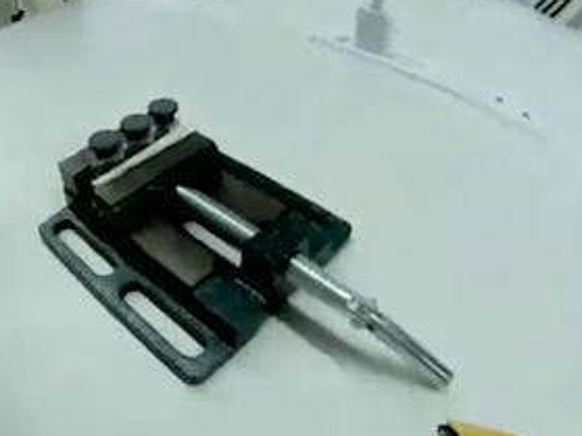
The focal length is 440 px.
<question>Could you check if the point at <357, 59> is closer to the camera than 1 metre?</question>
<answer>yes</answer>
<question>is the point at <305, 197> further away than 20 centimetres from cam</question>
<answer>yes</answer>
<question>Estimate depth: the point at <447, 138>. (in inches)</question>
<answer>Maybe 14.7 inches.</answer>
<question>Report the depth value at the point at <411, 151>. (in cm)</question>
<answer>Close to 35.3 centimetres.</answer>
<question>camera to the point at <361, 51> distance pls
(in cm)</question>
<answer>The depth is 49.2 centimetres.</answer>
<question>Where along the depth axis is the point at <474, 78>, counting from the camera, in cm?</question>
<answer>The point at <474, 78> sits about 47.4 centimetres away.</answer>
